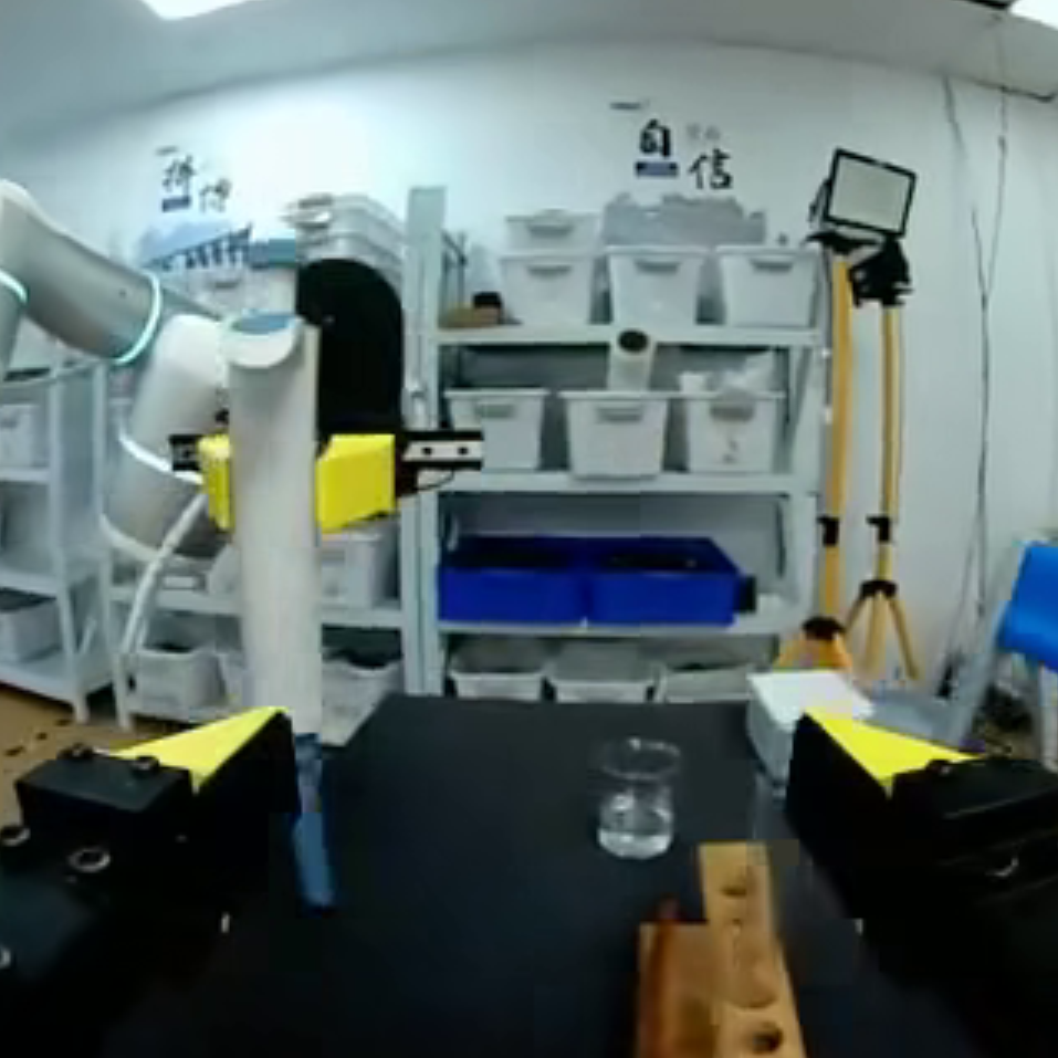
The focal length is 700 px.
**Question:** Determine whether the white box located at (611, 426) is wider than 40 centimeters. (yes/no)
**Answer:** no

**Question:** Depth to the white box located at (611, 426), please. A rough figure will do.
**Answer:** about 186 centimeters

